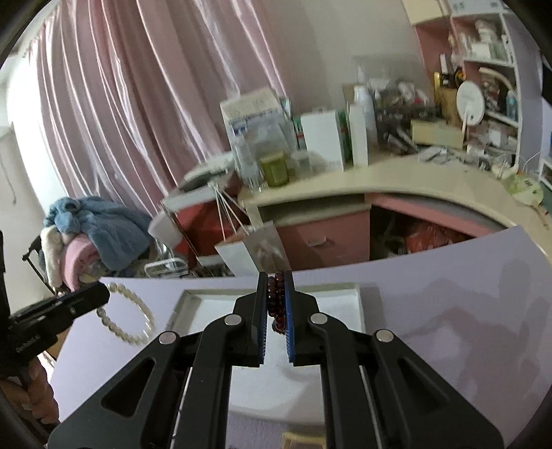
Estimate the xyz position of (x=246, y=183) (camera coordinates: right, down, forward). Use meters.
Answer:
(-0.094, -0.133, 0.668)

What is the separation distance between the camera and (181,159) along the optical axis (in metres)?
0.933

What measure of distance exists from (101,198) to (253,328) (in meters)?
1.378

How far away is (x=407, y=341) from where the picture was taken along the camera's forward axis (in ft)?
0.655

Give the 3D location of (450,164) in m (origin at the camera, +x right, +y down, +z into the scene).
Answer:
(0.578, -0.200, 0.504)

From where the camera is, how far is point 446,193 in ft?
1.359

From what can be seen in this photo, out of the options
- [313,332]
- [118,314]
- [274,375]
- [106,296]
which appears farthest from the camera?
[118,314]

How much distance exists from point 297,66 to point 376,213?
709 millimetres

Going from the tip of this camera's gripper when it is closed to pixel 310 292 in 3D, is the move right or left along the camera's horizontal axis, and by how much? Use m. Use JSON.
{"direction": "right", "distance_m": 0.049}

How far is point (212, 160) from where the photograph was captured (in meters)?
0.872

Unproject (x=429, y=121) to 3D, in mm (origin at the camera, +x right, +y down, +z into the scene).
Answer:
(631, -424, 630)

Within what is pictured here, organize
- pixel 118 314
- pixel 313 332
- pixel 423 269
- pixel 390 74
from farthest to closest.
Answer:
pixel 390 74, pixel 118 314, pixel 423 269, pixel 313 332

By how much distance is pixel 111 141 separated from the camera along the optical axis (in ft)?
2.684

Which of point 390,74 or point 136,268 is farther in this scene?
point 136,268

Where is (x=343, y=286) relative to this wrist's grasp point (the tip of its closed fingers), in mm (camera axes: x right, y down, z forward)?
(94, 51, 152)

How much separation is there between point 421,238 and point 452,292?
0.628 meters

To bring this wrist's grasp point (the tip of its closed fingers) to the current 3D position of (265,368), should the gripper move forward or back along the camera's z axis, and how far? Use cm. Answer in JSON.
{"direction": "forward", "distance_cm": 10.0}

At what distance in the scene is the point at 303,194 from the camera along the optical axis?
0.593m

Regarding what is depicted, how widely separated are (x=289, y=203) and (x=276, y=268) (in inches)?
8.88

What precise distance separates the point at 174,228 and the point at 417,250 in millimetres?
946

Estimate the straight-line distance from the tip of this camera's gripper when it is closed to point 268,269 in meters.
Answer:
0.563

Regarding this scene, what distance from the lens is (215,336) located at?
6.7 cm

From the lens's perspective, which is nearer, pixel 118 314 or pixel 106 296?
pixel 106 296

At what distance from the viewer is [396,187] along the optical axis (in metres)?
0.501

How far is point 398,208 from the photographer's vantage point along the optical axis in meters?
0.542

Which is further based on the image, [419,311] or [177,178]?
[177,178]

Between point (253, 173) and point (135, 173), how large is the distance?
2.452ft
